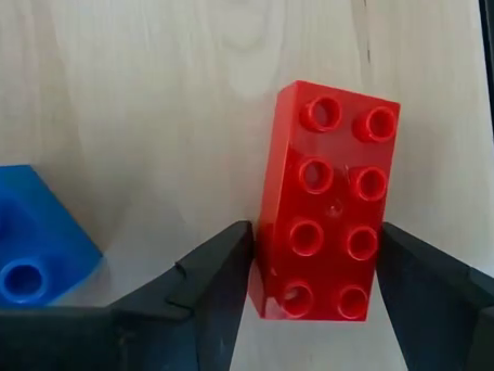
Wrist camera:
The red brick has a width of 3 cm.
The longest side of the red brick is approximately 6 cm.
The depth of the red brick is 9 cm.
